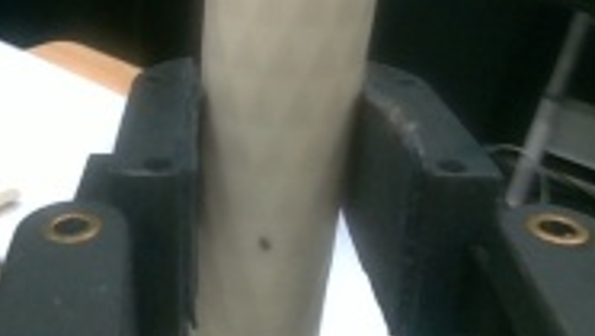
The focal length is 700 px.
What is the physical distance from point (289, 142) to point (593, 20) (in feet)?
5.489

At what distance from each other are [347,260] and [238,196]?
0.377 meters

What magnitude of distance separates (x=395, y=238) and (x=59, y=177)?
0.440 meters

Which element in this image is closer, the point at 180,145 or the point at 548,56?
the point at 180,145

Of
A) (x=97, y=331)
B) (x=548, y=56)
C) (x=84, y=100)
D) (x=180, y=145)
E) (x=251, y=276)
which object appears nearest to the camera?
(x=97, y=331)

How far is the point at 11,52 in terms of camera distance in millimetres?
647

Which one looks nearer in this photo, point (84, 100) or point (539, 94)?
point (84, 100)

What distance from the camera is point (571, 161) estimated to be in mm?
1766

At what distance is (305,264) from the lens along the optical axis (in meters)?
0.109

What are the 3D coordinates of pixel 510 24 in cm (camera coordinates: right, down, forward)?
(51.7, -35.8, 175.5)

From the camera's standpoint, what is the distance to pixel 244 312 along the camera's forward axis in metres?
0.111

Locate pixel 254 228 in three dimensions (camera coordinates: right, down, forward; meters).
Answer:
(-0.007, 0.009, 0.102)

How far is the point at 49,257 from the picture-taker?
6.7 centimetres

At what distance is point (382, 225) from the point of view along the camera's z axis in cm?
9.2

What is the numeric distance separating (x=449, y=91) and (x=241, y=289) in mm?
1848

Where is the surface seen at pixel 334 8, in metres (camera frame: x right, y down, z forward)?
(0.005, -0.021, 0.091)

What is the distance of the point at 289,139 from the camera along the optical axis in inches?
3.82

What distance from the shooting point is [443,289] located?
0.280 feet

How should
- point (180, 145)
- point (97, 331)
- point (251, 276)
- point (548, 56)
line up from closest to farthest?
point (97, 331)
point (180, 145)
point (251, 276)
point (548, 56)

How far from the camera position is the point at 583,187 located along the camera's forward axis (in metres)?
1.812

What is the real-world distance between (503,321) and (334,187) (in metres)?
0.034

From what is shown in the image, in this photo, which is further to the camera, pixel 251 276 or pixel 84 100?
pixel 84 100
